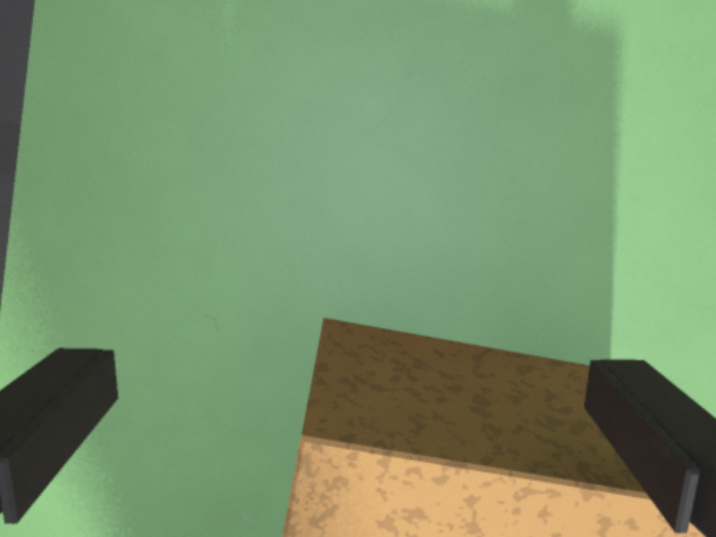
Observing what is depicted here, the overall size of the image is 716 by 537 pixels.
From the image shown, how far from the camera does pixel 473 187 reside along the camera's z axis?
0.488 feet

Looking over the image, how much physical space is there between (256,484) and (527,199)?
0.119 metres

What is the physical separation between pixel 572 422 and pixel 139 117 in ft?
0.429

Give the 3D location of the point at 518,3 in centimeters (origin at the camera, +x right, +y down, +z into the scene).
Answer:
(3.9, -6.5, 13.4)

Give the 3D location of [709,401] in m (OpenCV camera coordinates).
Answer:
(0.106, 0.040, 0.168)

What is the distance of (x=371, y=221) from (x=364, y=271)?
14mm

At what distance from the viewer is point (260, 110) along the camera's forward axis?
0.143 meters

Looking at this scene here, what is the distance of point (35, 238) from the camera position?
155mm

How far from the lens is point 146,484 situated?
7.10 inches

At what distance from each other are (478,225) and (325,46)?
0.062m

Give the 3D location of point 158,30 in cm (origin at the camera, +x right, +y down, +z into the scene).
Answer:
(-4.9, -5.9, 13.8)

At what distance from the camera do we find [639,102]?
0.141 metres

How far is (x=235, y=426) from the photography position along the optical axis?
173mm

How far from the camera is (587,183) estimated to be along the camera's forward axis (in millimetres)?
148

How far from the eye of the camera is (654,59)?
0.452 feet

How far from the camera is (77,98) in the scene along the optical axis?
0.470 feet
